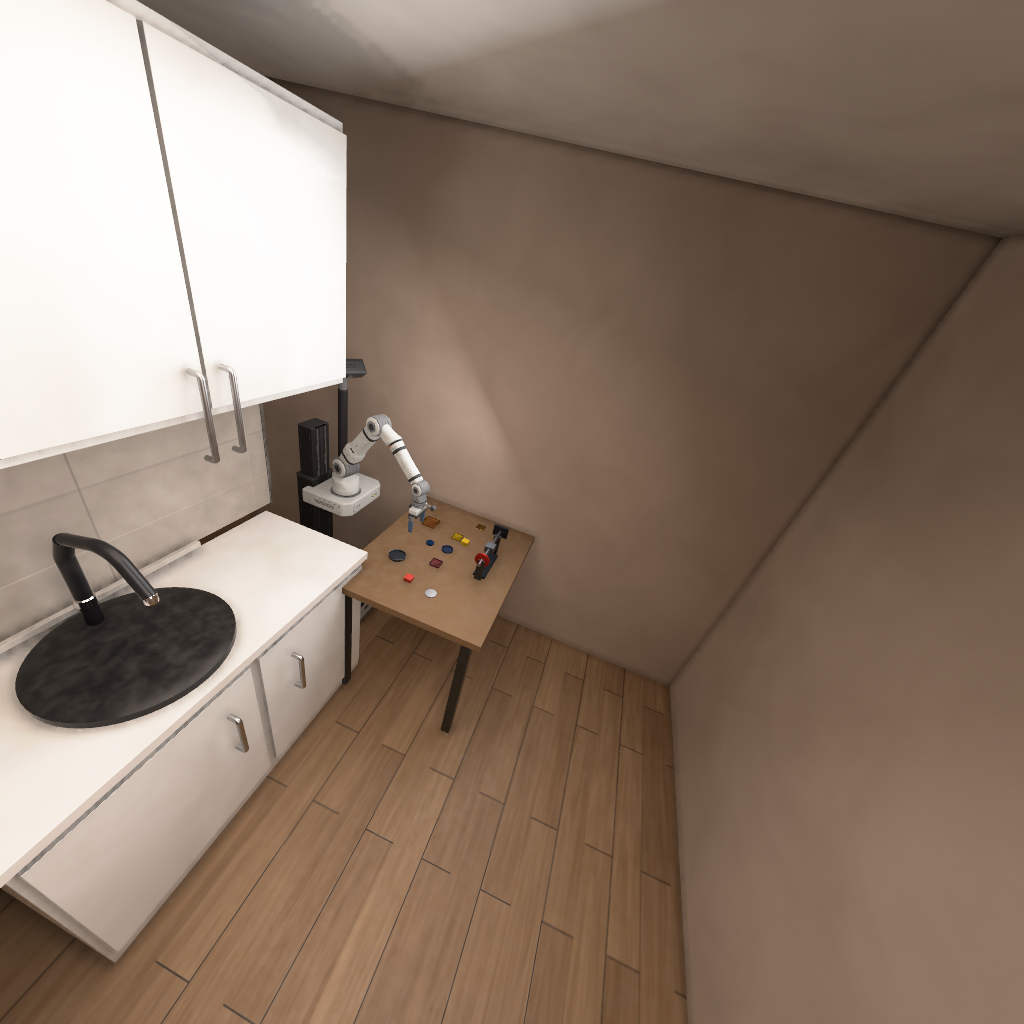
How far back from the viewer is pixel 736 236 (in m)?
1.584

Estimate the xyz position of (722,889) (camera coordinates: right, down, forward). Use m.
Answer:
(0.844, 1.514, 1.556)

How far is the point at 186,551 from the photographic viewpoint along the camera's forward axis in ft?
5.318

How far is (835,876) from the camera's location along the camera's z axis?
1.134 m

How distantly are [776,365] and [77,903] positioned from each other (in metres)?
3.007

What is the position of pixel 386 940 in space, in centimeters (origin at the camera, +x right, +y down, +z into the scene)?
(-47.8, 163.2, 147.7)

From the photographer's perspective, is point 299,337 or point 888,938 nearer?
point 888,938

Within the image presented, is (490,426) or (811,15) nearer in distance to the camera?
(811,15)

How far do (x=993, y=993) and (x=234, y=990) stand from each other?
206.6cm

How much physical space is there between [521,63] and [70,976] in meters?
3.137

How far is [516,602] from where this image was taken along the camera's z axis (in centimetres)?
285.3

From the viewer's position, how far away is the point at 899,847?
1001mm

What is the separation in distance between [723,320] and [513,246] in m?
1.023

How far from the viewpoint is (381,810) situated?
5.924 ft

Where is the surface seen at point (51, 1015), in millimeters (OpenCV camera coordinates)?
(-1419, 1552, 1195)

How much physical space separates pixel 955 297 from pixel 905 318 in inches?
5.78

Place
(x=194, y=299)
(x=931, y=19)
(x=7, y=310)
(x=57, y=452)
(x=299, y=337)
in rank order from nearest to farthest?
(x=931, y=19) → (x=7, y=310) → (x=57, y=452) → (x=194, y=299) → (x=299, y=337)

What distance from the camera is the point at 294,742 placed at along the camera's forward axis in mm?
1955

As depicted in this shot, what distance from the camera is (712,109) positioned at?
106.0 centimetres

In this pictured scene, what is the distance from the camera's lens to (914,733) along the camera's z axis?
3.495 ft

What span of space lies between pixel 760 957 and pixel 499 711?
1410 mm

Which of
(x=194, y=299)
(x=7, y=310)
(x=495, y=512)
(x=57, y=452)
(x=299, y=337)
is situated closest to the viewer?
(x=7, y=310)

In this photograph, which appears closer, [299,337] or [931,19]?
[931,19]
